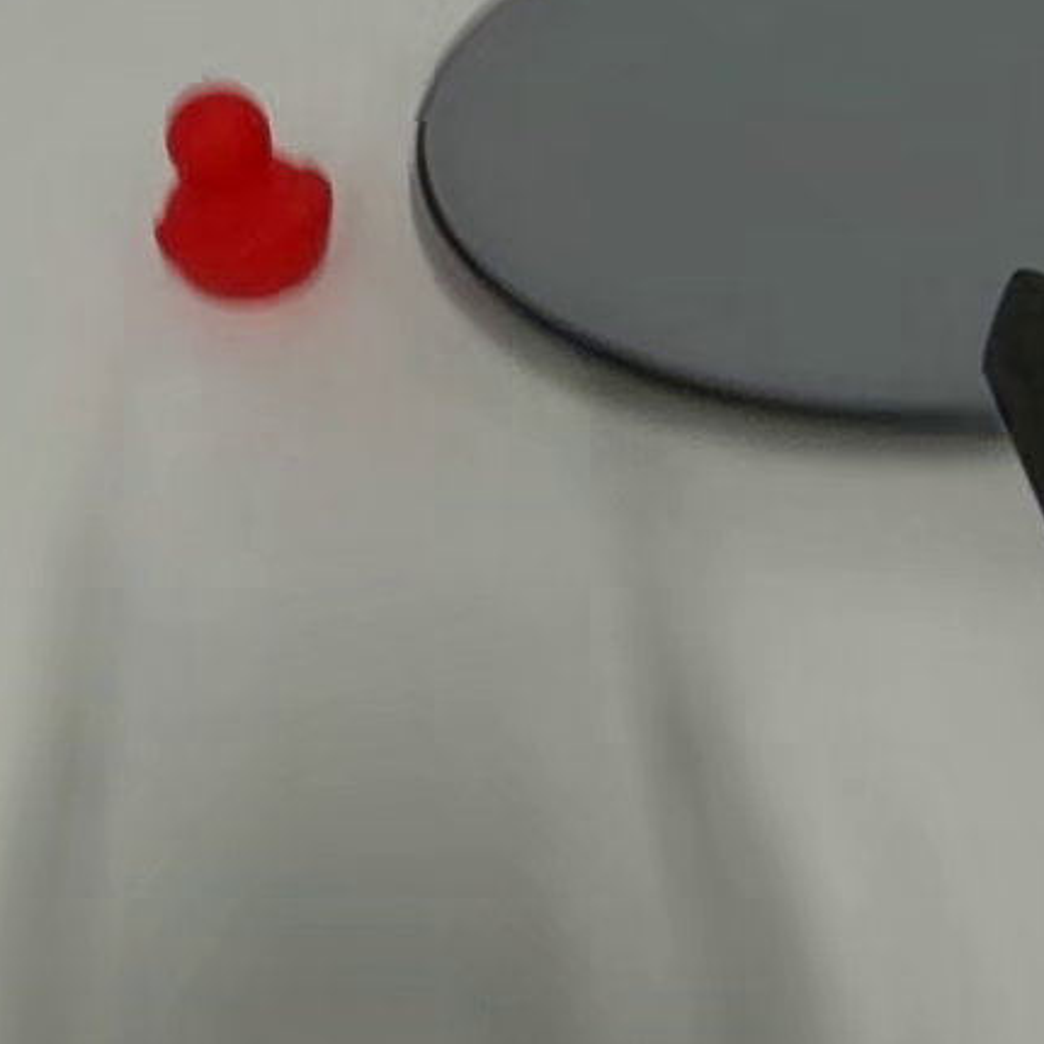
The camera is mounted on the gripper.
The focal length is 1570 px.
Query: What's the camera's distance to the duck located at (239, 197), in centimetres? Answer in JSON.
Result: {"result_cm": 37.9}
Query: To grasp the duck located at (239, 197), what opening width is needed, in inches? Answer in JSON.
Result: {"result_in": 1.6}
